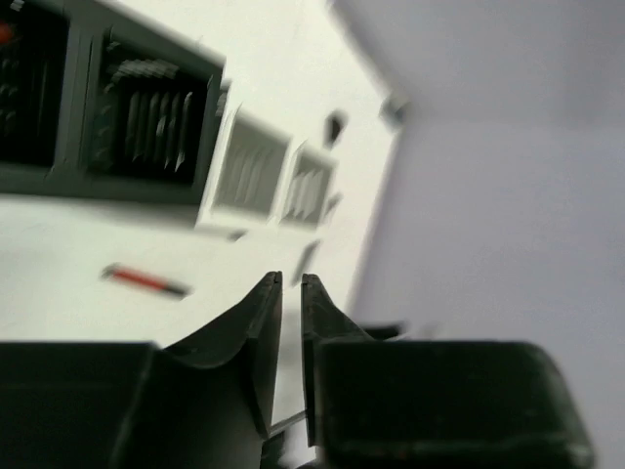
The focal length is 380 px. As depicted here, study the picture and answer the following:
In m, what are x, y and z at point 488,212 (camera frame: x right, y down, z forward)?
(0.398, -0.056, 0.826)

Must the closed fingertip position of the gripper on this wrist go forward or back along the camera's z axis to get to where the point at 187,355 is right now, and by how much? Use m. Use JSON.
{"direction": "back", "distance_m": 0.079}

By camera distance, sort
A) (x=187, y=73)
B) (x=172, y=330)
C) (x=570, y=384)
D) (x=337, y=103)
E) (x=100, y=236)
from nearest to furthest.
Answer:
(x=187, y=73) < (x=100, y=236) < (x=172, y=330) < (x=337, y=103) < (x=570, y=384)

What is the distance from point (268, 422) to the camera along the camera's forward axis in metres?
0.108

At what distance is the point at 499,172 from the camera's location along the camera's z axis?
2.706 feet

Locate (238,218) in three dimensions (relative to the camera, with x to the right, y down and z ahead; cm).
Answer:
(-5.5, -1.6, 31.8)

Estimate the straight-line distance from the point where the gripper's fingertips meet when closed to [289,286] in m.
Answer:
0.521

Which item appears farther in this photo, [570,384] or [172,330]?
[570,384]

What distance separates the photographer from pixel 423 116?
0.921 metres

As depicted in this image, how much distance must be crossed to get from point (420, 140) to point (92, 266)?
2.560 ft

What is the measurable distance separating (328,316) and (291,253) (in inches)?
21.67

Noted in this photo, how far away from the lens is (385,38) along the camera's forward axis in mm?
638

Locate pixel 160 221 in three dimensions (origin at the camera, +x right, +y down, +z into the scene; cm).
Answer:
(-15.5, -1.8, 41.1)

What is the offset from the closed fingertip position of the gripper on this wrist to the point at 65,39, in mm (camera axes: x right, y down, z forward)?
(-111, -113, 35)

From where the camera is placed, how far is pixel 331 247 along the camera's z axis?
0.766 meters

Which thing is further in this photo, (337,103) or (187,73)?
(337,103)

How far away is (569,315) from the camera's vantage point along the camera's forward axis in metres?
0.733

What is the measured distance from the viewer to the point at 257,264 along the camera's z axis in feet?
1.882

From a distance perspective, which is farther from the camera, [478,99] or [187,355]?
[478,99]

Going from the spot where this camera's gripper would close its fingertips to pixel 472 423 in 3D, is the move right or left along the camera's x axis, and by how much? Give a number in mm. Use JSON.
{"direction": "right", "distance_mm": 18}

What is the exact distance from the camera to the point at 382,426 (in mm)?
29

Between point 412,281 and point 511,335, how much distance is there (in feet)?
0.744

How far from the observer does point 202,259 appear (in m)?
0.478

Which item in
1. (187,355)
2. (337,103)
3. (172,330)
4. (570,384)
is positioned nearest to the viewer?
(187,355)

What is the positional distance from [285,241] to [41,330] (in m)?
0.361

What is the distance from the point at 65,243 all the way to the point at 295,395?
58.9 centimetres
